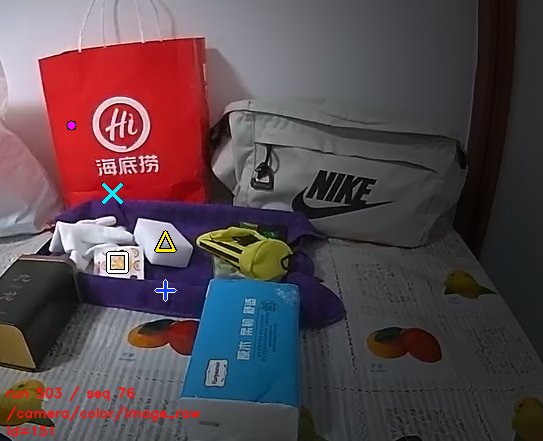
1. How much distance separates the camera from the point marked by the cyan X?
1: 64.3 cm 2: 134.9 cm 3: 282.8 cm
1: 64.3 cm
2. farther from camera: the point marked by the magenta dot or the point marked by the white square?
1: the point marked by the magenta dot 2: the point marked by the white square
1: the point marked by the magenta dot
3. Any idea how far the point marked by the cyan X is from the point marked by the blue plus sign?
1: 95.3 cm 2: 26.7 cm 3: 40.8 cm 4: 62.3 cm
2: 26.7 cm
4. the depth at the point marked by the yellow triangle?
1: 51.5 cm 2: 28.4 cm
1: 51.5 cm
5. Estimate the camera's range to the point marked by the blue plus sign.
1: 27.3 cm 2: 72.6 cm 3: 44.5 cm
3: 44.5 cm
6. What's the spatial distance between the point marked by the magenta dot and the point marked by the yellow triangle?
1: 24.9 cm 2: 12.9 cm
1: 24.9 cm
